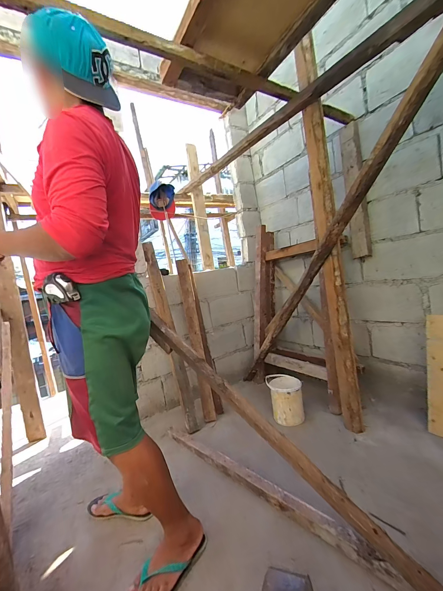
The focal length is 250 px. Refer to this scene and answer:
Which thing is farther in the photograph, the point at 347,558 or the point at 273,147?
the point at 273,147

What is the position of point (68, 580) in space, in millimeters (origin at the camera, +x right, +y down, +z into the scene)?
(-467, 868, 776)

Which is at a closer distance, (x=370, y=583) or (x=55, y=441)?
(x=370, y=583)

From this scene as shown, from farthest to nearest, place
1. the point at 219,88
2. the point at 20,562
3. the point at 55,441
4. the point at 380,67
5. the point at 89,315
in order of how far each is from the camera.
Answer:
the point at 55,441 → the point at 380,67 → the point at 219,88 → the point at 20,562 → the point at 89,315

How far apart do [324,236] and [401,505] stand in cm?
104.2

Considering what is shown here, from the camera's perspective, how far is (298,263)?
1827 millimetres

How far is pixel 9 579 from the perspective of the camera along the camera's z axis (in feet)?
2.043

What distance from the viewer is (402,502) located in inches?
34.82

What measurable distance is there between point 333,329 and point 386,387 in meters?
0.629

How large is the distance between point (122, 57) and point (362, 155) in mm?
1655

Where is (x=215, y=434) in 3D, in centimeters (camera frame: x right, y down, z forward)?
(-3.3, 75.7, 139.2)

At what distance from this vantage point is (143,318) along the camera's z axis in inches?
30.40

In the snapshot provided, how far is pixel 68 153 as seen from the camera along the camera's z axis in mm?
541

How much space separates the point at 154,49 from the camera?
2.775 ft

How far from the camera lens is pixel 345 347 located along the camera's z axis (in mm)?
1197

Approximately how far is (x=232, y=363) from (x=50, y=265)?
1.515 meters

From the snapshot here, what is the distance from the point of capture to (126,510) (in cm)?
94.6

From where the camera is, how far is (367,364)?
156.9cm

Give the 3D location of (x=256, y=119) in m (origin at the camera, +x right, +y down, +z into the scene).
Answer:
(0.286, -1.453, 2.102)

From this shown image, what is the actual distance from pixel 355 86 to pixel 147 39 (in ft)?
4.006

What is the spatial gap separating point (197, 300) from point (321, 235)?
0.869 metres

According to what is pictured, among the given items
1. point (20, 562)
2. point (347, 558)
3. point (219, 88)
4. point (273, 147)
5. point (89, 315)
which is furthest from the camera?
point (273, 147)

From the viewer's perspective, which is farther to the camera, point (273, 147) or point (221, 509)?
point (273, 147)
